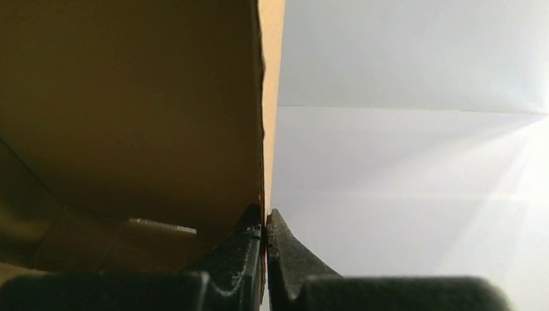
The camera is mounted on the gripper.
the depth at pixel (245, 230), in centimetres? approximately 11.3 cm
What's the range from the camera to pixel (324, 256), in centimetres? approximately 77.3 cm
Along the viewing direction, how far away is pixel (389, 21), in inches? approximately 25.3 in
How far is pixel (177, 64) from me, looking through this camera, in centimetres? approximately 13.4 cm
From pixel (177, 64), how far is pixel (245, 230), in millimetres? approximately 70 mm
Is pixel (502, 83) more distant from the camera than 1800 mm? no
